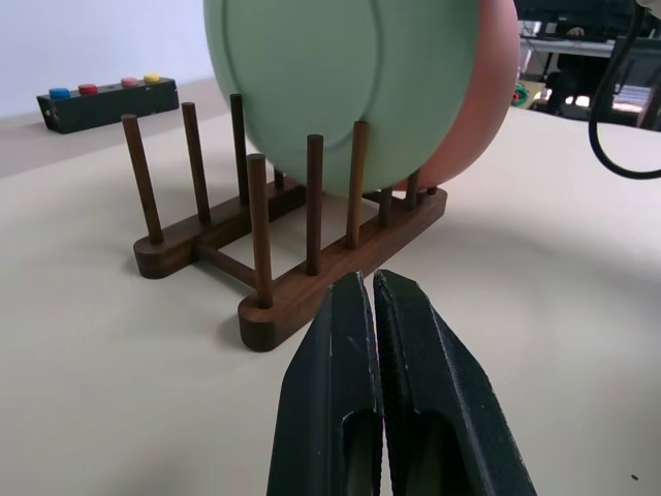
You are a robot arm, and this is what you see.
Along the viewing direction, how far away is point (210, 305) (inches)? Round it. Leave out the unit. 9
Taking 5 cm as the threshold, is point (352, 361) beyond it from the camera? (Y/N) Y
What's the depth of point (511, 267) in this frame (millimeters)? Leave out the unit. 284
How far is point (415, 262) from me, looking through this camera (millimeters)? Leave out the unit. 290
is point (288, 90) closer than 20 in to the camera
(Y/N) Y
